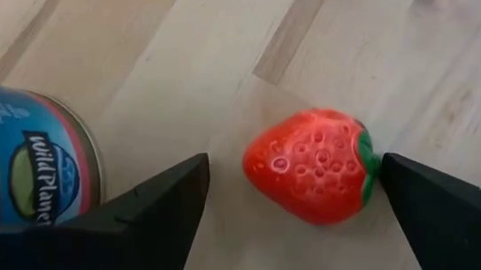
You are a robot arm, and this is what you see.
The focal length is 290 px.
sideways offset of the blue-labelled tin can from fingertips:
8.0 cm to the left
sideways offset of the small red toy strawberry from fingertips:
0.2 cm to the right
depth of the small red toy strawberry:
9.2 cm
